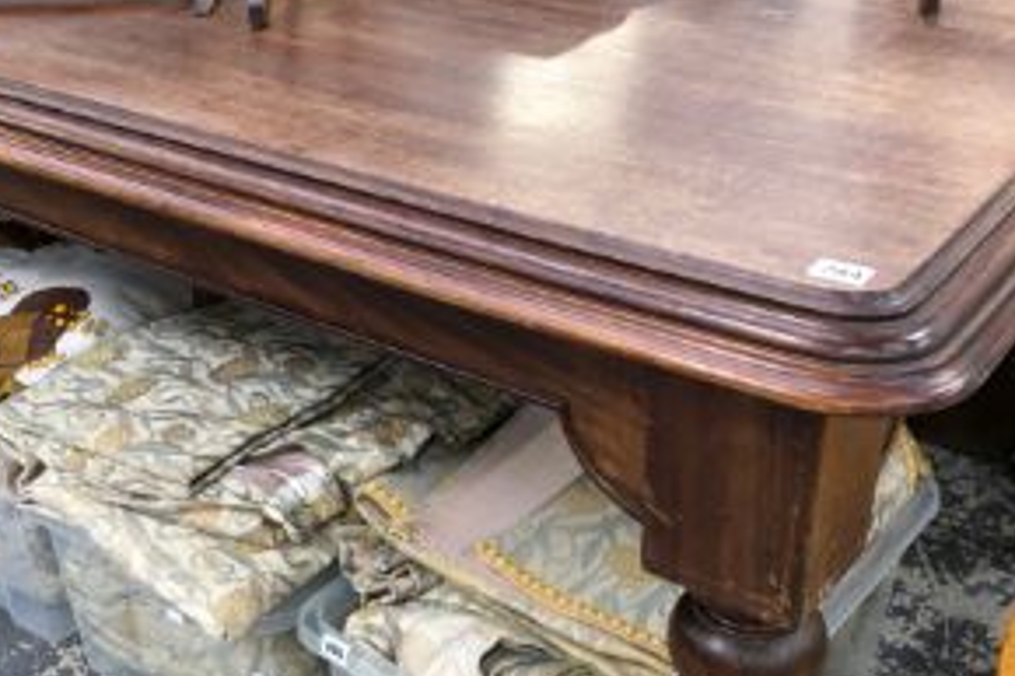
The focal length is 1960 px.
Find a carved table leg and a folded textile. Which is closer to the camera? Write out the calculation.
Carved table leg: at (743, 649), depth ≈ 171.6 cm
Folded textile: at (554, 544), depth ≈ 209.9 cm
Comparison: 171.6 < 209.9
Answer: carved table leg
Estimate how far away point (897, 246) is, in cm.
155.1
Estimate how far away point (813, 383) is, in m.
1.50
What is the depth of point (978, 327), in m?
1.53
